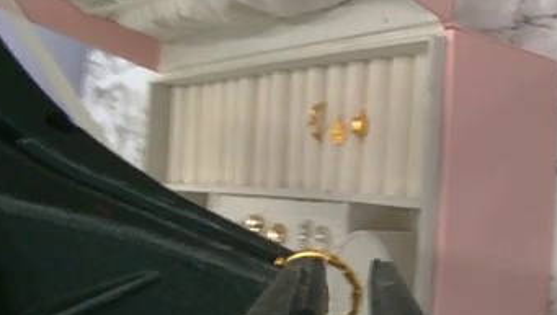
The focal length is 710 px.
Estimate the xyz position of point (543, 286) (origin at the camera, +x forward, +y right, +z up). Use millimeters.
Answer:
(297, 116, -56)

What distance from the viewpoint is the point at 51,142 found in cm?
18.0

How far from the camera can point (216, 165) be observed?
40.2cm

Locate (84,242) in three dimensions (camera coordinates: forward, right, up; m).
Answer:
(0.167, -0.043, -0.019)

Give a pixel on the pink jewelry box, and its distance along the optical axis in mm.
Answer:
(499, 212), 276 mm

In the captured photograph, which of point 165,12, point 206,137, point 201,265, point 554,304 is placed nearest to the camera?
point 201,265

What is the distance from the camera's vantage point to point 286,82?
0.36 meters

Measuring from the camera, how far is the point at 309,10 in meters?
0.31

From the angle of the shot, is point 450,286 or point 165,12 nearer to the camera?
point 450,286

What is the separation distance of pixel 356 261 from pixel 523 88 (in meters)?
0.10

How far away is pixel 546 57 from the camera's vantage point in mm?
296

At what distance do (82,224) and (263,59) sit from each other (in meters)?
0.20

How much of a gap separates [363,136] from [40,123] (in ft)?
0.51

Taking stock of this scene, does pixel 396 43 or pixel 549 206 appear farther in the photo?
pixel 549 206

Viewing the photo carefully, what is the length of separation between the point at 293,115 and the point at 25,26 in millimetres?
154

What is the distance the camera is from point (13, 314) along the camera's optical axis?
17.9 centimetres

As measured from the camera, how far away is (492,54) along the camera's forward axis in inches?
10.74

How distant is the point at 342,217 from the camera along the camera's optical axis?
0.30 meters
